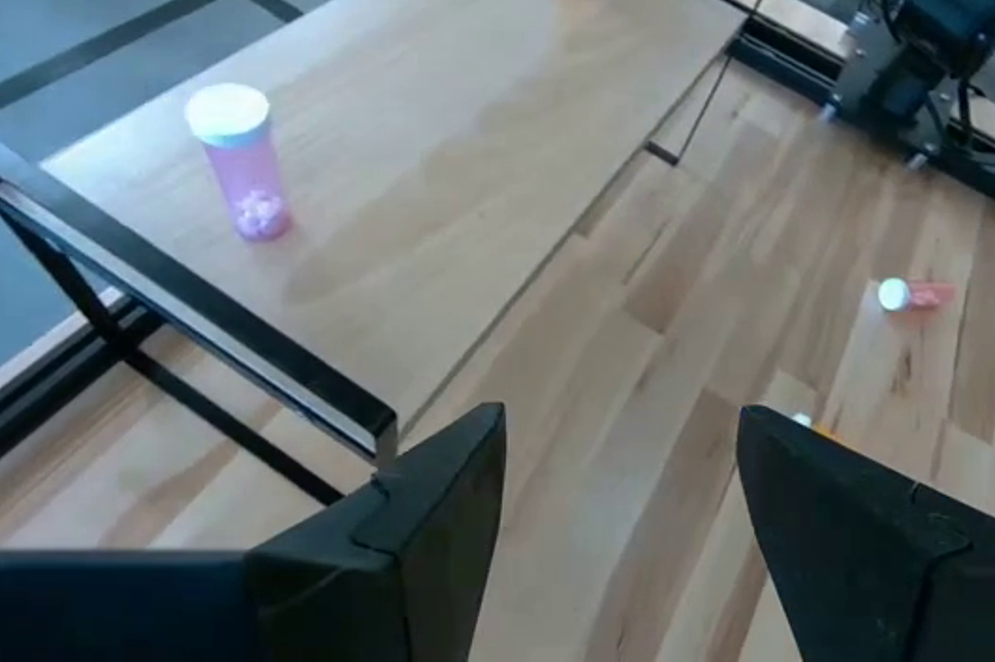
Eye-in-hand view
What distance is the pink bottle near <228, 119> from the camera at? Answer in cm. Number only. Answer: 21.0
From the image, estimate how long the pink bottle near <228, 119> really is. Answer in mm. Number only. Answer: 62
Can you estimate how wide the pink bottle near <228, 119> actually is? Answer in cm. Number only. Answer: 2.2
